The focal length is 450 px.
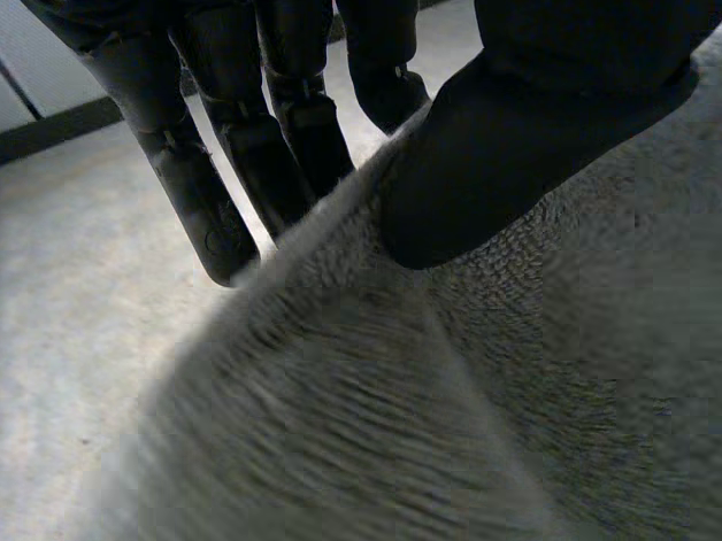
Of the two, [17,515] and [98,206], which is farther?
[98,206]

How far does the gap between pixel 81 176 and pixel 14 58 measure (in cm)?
32.7

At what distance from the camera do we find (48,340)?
79.2 centimetres

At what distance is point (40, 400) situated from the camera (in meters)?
0.708

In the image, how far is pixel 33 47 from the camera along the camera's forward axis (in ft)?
3.734

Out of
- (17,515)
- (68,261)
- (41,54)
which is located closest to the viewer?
(17,515)

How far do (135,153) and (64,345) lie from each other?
24.85 inches

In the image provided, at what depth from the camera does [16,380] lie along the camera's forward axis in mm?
738

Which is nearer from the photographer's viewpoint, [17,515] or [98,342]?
[17,515]

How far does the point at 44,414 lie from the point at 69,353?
0.111 meters

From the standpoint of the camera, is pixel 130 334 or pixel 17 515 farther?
pixel 130 334

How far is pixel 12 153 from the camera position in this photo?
125.6 cm

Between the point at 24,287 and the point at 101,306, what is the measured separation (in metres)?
0.201

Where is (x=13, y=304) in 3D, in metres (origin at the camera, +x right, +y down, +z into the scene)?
(-0.673, 0.067, 0.863)

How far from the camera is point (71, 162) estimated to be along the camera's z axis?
122.2 cm

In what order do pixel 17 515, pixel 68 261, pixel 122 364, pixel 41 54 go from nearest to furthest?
1. pixel 17 515
2. pixel 122 364
3. pixel 68 261
4. pixel 41 54

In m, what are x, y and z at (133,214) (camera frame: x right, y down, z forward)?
(-0.518, -0.129, 1.024)

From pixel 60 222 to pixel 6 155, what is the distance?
0.421 m

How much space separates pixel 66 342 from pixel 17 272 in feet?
0.890

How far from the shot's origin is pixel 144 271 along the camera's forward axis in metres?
0.885

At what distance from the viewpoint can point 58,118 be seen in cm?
126.0

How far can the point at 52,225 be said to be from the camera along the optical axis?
103.0 cm

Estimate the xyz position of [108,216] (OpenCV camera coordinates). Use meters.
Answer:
(-0.580, -0.124, 1.029)
